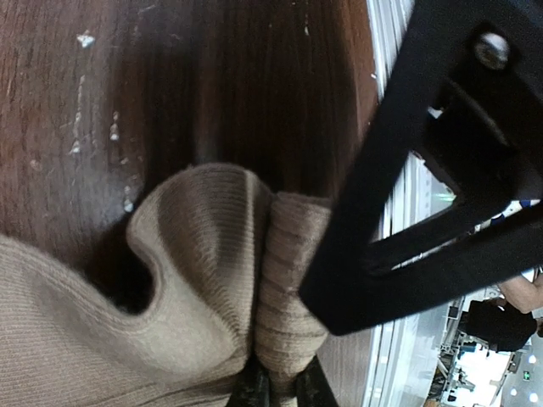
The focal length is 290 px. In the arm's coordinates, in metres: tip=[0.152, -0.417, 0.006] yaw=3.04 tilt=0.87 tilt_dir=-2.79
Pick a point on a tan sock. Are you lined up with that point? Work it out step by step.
Tan sock: pixel (204, 246)
Going straight down, the gripper lands at: (266, 351)
Gap right in the image ≈ -0.029 m
Gap up in the image ≈ 0.046 m
Image right, in the arm's axes = (cos(yaw), sin(yaw)) = (cos(3.04), sin(3.04)) = (-0.995, 0.101)
Image up, in the arm's axes = (-sin(yaw), cos(yaw)) = (-0.101, -0.995)
Move = gap right · image right + gap up · image up = -0.029 · (-0.995, 0.101) + 0.046 · (-0.101, -0.995) = (0.024, -0.049) m
New position = tip + move = (0.152, -0.417) + (0.024, -0.049) = (0.176, -0.466) m
Length of the move = √(0.024² + (-0.049)²) = 0.055 m
Lined up (within 0.02 m)? 0.055 ≥ 0.02, so no
